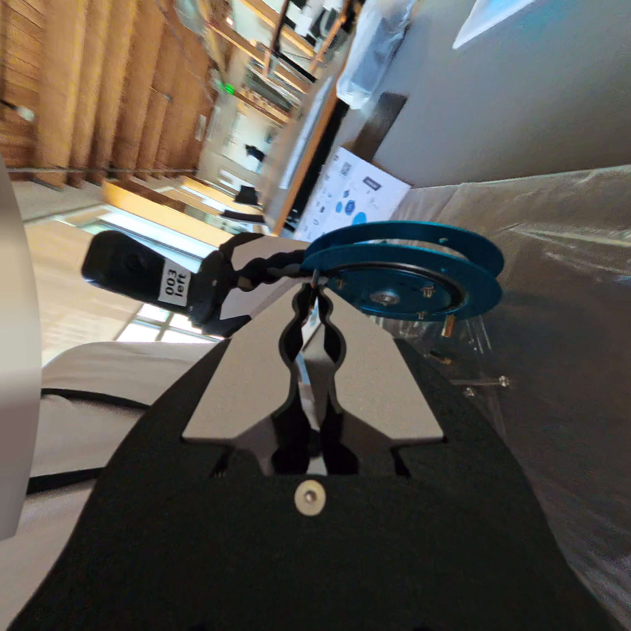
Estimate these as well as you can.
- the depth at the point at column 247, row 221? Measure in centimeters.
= 152.0
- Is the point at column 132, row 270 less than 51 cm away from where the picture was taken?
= yes
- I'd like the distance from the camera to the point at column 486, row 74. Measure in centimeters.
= 24.5
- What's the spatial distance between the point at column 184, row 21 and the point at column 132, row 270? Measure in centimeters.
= 727.3
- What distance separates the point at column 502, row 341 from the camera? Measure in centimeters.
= 15.9
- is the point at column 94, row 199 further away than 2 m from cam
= yes
